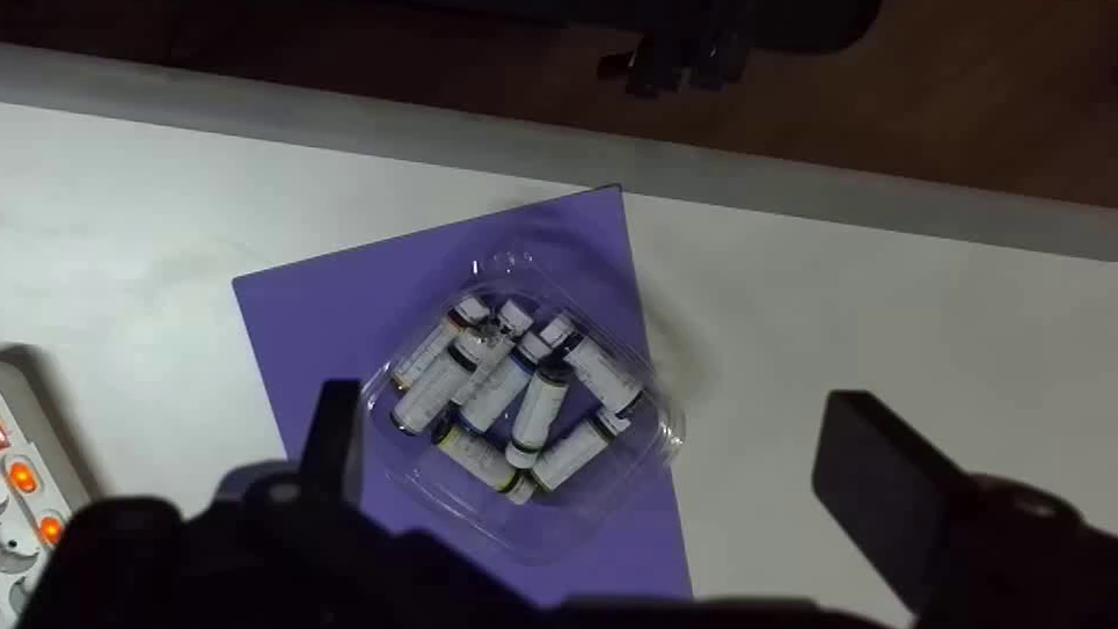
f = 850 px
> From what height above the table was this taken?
around 0.548m
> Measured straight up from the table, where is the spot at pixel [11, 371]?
around 0.015m
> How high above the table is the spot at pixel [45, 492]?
around 0.036m
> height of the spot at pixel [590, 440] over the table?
around 0.028m
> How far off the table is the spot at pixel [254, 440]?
around 0.000m
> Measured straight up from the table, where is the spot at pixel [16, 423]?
around 0.039m
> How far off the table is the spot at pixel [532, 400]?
around 0.035m
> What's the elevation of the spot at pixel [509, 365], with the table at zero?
around 0.029m
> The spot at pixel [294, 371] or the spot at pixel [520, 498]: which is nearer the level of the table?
the spot at pixel [294, 371]
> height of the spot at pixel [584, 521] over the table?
around 0.018m
